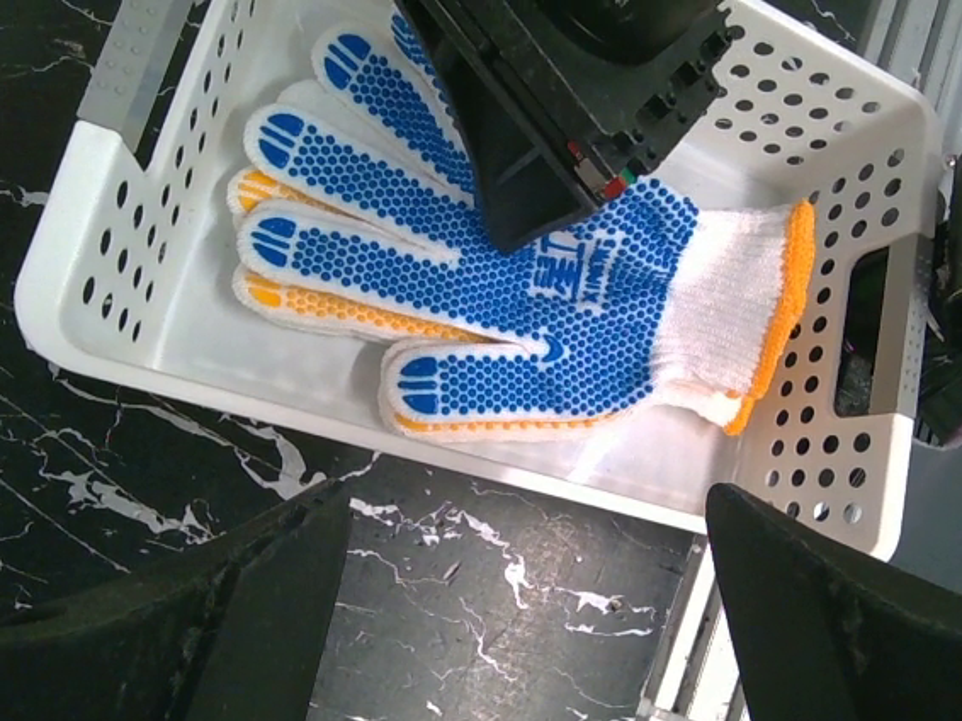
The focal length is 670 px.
Which thirds line could the basket at (123,296) reach without crossing the centre of the frame: right or left? Return JSON.
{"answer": "left"}

Cutting the print down the middle and keeping only the right piece, would you still have most of the basket at (123,296)? Return JSON.
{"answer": "no"}

Which image direction, right or left, takes a centred tool toward the blue-dotted glove? Return JSON.
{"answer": "right"}

